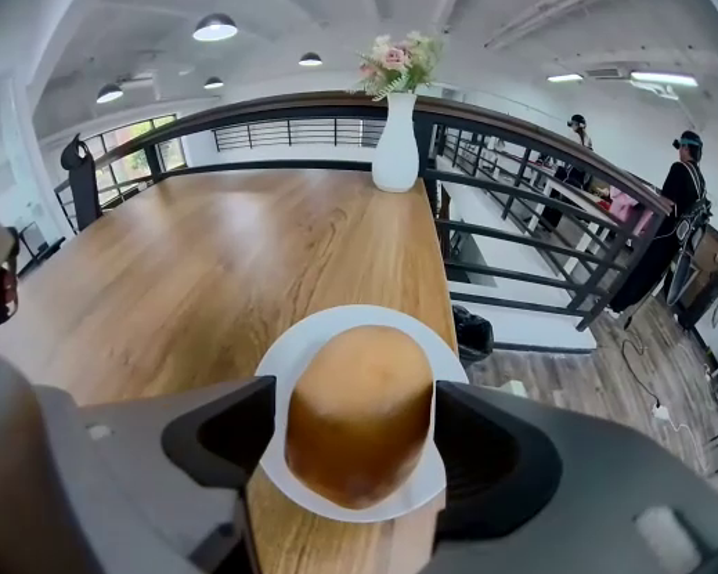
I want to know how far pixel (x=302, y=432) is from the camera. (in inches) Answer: Estimated at 2.9 in.
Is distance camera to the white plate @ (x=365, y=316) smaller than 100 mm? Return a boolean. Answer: false
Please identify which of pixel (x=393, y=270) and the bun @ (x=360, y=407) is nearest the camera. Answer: Going with the bun @ (x=360, y=407).
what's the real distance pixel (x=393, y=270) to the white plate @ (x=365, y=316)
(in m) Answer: I'd say 0.080 m.
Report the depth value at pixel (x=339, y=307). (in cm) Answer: Close to 19.2 cm.
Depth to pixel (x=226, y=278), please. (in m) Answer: Roughly 0.223 m.
